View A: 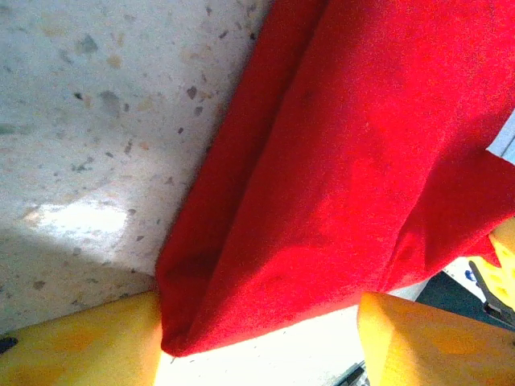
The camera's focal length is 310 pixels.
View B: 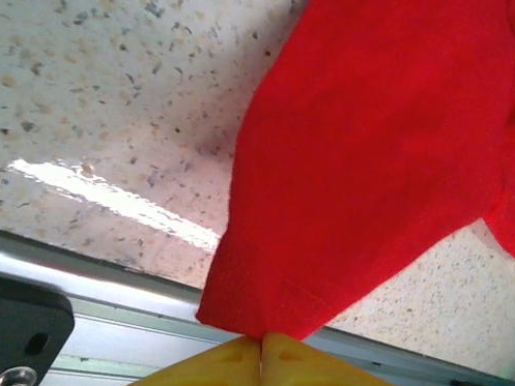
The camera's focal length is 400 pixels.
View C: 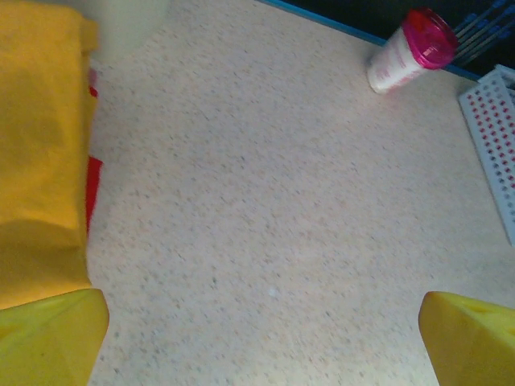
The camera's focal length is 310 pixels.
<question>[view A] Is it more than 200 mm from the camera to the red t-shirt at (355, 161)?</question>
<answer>No.</answer>
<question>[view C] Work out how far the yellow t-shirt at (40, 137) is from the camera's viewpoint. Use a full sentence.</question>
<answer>The camera's distance to the yellow t-shirt at (40, 137) comes out to 199 mm.</answer>
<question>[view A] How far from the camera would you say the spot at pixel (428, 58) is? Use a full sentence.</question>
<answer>The depth of the spot at pixel (428, 58) is 105 mm.</answer>
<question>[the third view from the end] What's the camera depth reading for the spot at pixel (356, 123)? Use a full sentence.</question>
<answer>In camera coordinates, the spot at pixel (356, 123) has a depth of 98 mm.</answer>
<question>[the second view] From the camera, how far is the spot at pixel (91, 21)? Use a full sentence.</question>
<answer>The range from the camera to the spot at pixel (91, 21) is 120 mm.</answer>
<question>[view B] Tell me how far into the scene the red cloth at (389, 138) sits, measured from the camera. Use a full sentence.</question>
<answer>From the lens, the red cloth at (389, 138) is about 198 mm away.</answer>
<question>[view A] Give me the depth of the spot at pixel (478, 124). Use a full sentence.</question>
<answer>From the lens, the spot at pixel (478, 124) is about 192 mm away.</answer>
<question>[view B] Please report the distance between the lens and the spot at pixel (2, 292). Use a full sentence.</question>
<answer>From where the picture was taken, the spot at pixel (2, 292) is about 138 mm away.</answer>
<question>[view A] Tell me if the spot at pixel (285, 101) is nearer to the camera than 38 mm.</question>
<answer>No.</answer>
